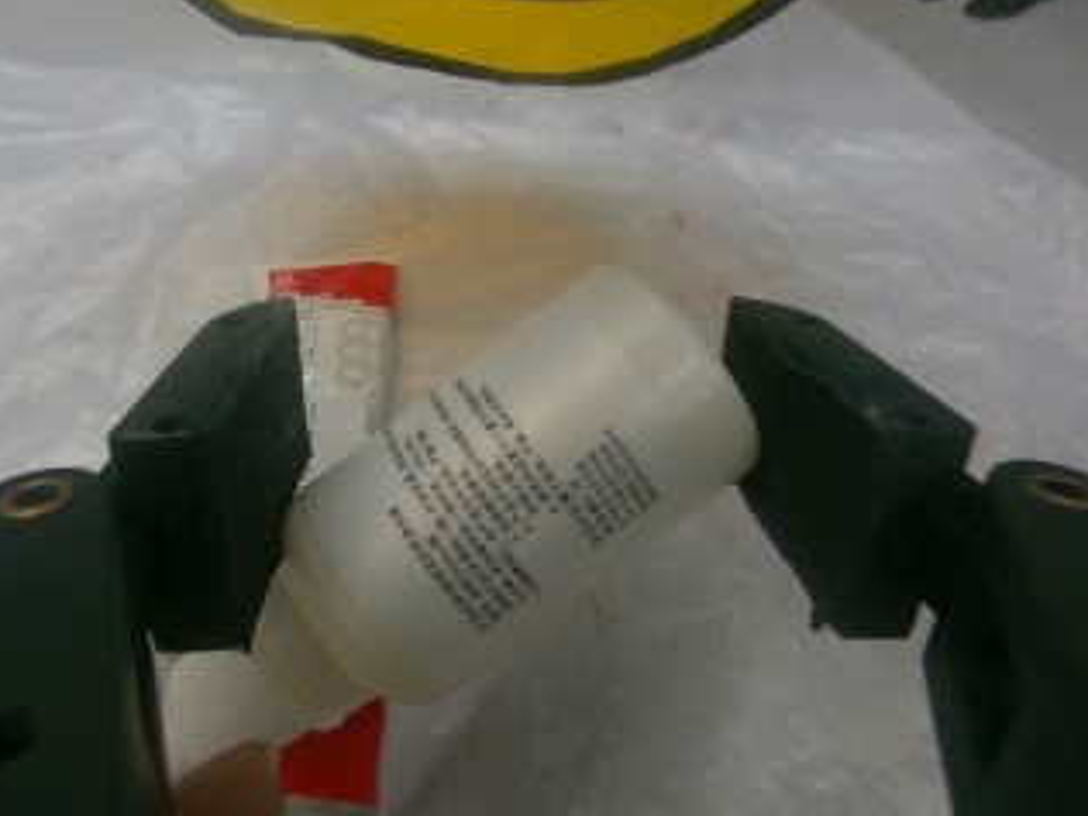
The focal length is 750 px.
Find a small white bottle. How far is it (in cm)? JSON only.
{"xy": [566, 449], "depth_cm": 8.1}
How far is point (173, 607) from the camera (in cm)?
7.7
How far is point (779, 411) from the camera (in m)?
0.087
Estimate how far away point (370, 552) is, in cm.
8.4
